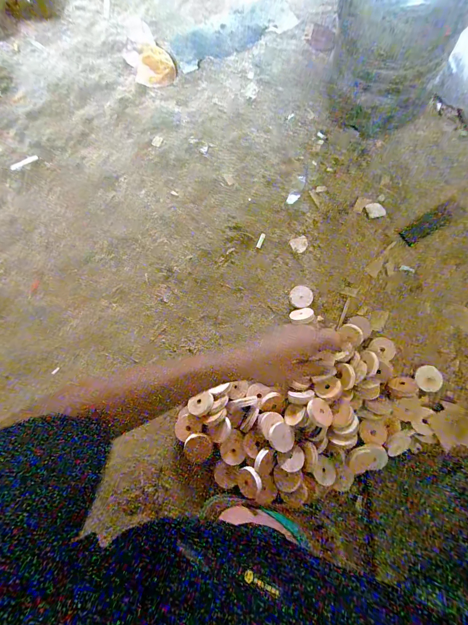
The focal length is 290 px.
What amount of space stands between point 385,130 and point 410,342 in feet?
1.684

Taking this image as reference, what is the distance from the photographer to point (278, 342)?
0.623 metres

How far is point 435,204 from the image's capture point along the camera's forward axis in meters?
0.688

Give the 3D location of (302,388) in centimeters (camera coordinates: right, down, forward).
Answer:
(13.5, 15.0, 57.2)

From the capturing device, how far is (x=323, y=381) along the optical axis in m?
0.567

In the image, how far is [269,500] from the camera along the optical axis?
50.6 centimetres

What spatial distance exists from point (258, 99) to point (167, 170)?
1.044ft

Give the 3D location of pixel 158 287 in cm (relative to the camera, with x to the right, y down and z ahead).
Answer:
(-17.4, -5.7, 66.9)

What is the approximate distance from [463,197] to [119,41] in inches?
40.64

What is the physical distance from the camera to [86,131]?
78.9 centimetres

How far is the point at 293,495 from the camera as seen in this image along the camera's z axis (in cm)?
50.7

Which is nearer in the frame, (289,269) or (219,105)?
(289,269)

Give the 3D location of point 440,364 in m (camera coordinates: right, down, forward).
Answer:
(0.415, 0.104, 0.585)

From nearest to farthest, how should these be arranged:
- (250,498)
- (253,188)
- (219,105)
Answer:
(250,498) → (253,188) → (219,105)

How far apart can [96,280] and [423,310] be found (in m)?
0.729

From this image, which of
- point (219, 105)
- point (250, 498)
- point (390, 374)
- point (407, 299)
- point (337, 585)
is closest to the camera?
point (337, 585)

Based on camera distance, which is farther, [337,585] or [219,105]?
[219,105]

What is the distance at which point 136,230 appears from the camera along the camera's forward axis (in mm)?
715

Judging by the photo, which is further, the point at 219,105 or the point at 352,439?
the point at 219,105

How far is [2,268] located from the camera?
69.4cm

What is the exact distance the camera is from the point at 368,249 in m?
0.666

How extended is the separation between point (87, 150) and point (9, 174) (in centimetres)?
20.5

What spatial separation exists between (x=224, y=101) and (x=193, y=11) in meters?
0.373
